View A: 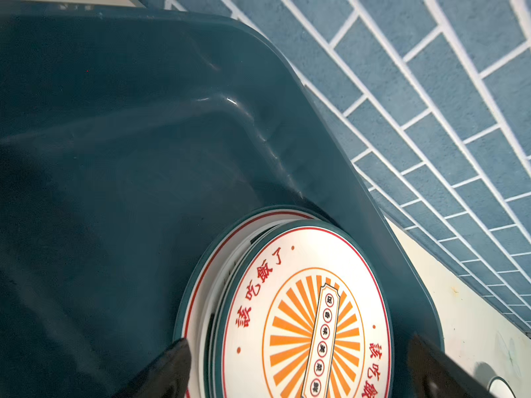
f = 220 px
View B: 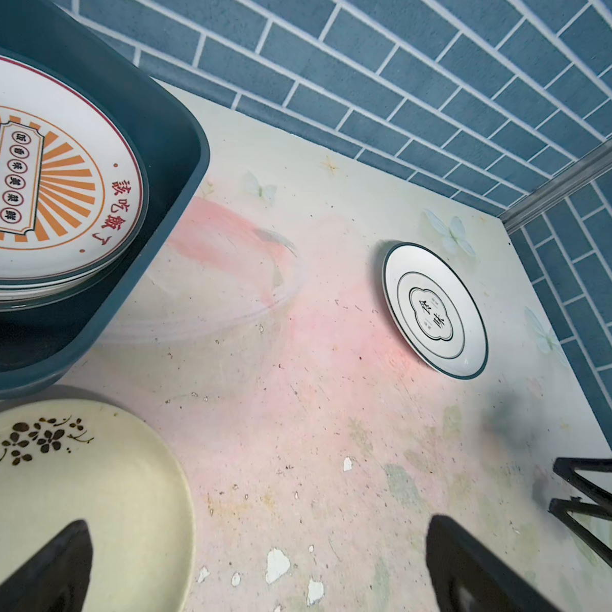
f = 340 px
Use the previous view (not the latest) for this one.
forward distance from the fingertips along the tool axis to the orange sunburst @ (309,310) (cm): 8
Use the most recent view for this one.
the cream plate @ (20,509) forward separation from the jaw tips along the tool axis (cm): 7
